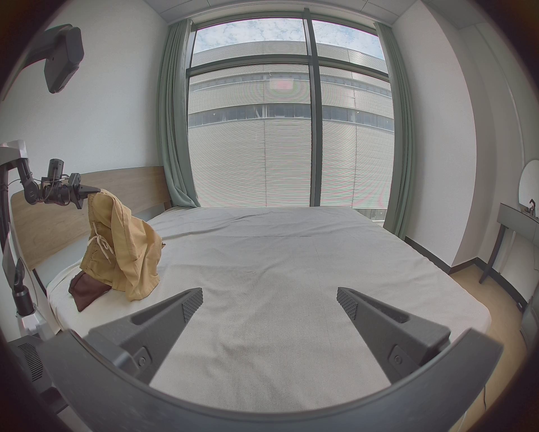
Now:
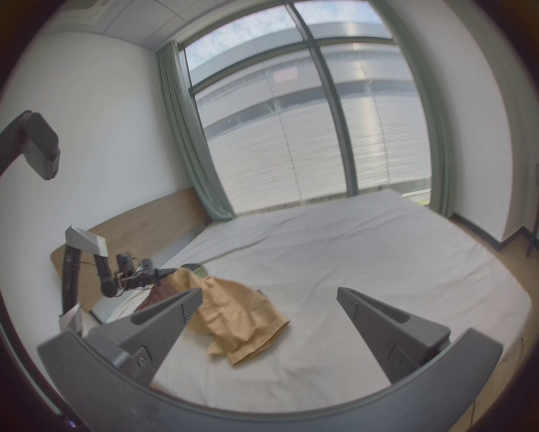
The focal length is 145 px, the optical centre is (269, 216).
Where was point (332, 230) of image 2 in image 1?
[288, 229]
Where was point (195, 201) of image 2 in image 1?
[160, 182]
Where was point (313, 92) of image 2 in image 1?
[301, 108]
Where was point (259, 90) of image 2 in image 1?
[251, 91]
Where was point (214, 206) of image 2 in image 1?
[179, 191]
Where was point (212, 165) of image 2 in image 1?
[186, 148]
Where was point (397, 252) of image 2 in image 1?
[346, 253]
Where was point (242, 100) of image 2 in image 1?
[233, 95]
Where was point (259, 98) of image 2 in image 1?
[249, 98]
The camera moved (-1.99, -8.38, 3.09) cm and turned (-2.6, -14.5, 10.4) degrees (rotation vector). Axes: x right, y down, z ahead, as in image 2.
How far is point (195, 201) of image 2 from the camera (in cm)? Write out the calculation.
Match in image 1: (160, 182)
Lens distortion: too large to triangulate
Depth ~ 151.3 cm
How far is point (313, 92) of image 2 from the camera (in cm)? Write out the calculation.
Match in image 1: (301, 108)
Lens distortion: too large to triangulate
Depth ~ 112.9 cm
